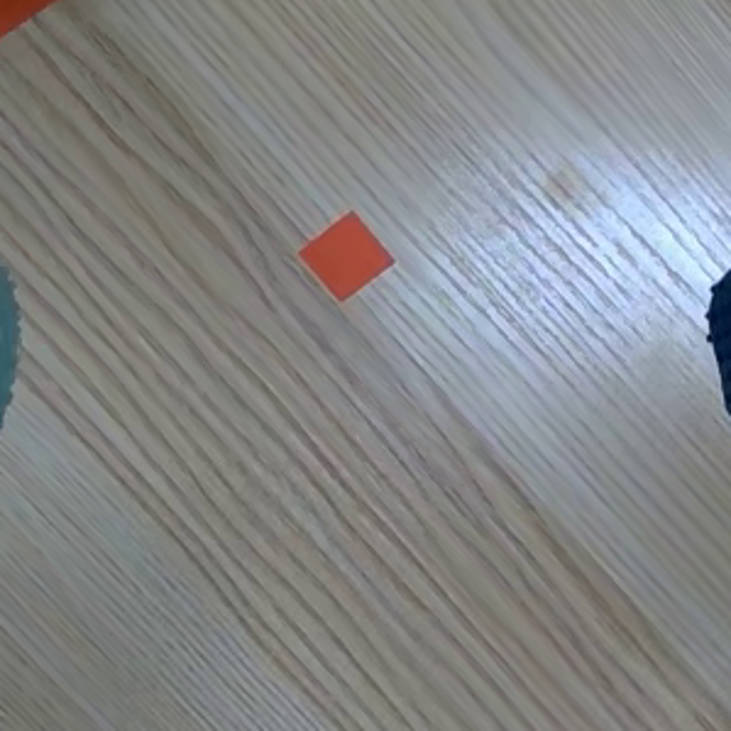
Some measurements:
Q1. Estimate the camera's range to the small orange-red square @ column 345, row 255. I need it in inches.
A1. Approximately 10.7 inches.

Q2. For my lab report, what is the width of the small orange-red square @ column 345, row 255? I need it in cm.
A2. Approximately 2.0 centimeters.

